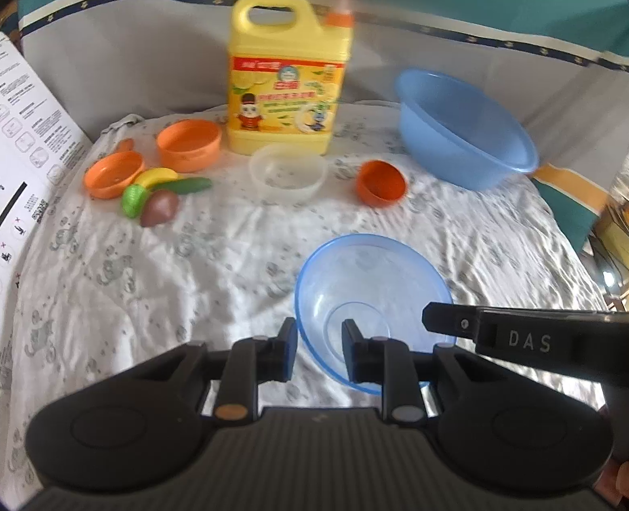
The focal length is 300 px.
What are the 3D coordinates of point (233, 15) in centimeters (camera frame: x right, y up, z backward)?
(-9.7, 28.2, -26.1)

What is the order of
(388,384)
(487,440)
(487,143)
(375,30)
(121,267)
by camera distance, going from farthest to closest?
(487,143)
(375,30)
(121,267)
(388,384)
(487,440)

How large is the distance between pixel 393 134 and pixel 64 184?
576 mm

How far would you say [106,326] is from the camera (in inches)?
9.13

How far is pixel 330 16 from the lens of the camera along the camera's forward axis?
0.926 ft

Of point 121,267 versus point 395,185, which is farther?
point 395,185

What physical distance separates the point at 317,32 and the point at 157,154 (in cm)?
27.8

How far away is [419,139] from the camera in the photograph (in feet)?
1.36

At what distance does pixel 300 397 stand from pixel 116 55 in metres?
0.60

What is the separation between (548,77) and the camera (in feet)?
1.34

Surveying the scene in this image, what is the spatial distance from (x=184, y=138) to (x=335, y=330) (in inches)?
14.79

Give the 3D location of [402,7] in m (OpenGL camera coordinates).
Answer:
(0.147, 0.418, -0.360)

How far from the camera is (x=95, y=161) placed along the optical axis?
0.36 m

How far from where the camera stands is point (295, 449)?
0.164 ft

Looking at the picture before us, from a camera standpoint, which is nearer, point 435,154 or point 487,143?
point 435,154

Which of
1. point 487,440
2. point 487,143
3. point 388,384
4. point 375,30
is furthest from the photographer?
point 487,143

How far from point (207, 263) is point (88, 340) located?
0.489 ft

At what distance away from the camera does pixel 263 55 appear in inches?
11.68

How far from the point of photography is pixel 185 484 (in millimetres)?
37

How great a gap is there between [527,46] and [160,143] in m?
0.69

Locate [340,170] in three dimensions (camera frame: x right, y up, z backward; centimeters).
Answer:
(3.6, 11.8, -40.6)

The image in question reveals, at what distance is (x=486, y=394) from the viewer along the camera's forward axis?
6.1 centimetres

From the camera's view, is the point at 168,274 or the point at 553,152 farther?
the point at 553,152
